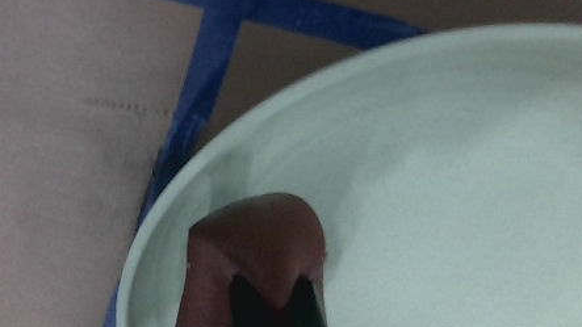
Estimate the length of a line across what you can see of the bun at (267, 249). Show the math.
Physical span: about 4.0 cm
Endpoints: (182, 299), (318, 220)
Apparent span = sqrt((318 - 182)^2 + (299 - 220)^2) = 157 px
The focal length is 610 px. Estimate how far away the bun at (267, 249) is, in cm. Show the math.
Distance = focal length * physical span / apparent span = 610 * 4.0 / 157 = 15.5 cm
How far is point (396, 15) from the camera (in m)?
0.156
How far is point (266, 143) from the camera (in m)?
0.164
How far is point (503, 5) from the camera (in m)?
0.155
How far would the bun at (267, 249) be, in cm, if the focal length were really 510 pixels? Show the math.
Distance = focal length * physical span / apparent span = 510 * 4.0 / 157 = 13.0 cm
